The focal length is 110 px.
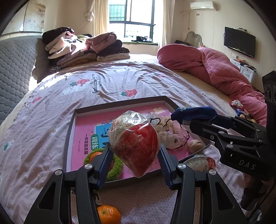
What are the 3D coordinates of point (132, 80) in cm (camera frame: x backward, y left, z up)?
(-52.3, 2.3, 19.6)

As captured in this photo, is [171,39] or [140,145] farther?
[171,39]

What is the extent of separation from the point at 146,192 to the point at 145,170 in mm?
90

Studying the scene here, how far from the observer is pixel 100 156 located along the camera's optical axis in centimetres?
9.1

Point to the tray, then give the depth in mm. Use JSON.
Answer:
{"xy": [69, 138], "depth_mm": 210}

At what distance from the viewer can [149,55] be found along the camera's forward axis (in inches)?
53.53

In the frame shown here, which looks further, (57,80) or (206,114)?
(57,80)

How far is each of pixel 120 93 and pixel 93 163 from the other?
365 mm

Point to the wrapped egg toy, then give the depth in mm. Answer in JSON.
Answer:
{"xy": [136, 143], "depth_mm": 92}

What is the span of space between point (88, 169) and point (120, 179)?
8.4 centimetres

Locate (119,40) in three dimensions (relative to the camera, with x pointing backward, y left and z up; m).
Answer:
(-0.955, 0.190, 0.879)

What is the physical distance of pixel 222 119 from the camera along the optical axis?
13.5cm

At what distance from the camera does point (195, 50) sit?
662 mm

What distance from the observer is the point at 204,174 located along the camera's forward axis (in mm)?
66

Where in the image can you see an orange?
[96, 156]

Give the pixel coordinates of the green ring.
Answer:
(117,170)

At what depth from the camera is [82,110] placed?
0.961 feet

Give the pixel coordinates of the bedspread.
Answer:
[43,155]

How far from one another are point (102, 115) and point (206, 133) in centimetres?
27.0

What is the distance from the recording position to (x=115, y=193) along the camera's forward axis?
0.14 metres

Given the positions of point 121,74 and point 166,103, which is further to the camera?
point 121,74

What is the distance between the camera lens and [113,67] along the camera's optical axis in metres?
0.69
